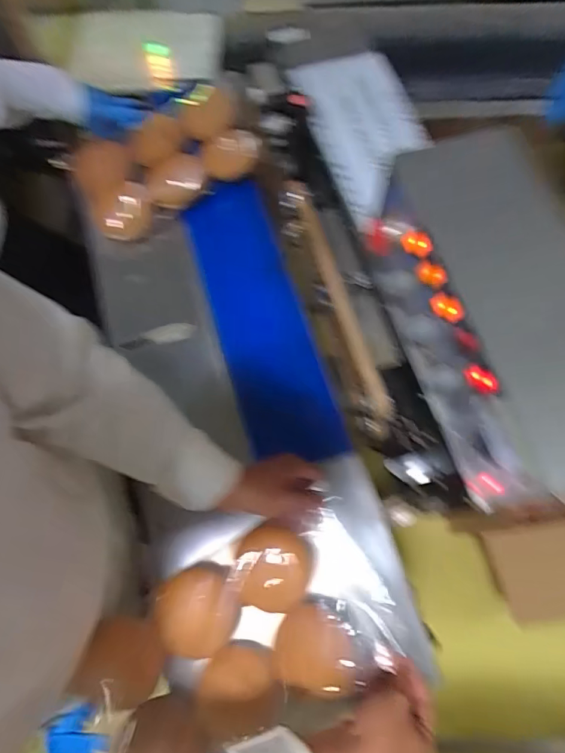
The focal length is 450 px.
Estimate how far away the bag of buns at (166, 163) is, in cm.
75.0
